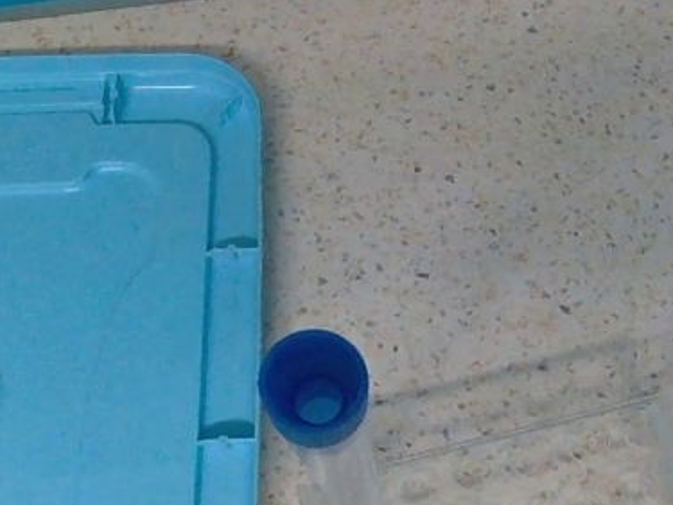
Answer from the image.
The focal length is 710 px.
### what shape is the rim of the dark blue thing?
round, like a circle

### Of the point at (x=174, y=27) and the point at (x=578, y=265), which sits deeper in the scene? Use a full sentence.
Between the point at (x=174, y=27) and the point at (x=578, y=265), the more distant from the lens is the point at (x=174, y=27).

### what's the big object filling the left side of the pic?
a light blue plastic lid or tray

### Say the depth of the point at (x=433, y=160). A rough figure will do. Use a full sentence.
The point at (x=433, y=160) is at a depth of 30cm.

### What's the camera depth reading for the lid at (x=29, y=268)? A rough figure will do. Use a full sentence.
The photo places the lid at (x=29, y=268) at a depth of 29cm.

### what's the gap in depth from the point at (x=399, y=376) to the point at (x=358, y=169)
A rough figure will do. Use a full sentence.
The point at (x=358, y=169) is farther from the camera than the point at (x=399, y=376) by 4cm.

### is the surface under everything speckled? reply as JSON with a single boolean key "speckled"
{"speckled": true}

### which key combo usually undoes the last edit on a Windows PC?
Ctrl+Z

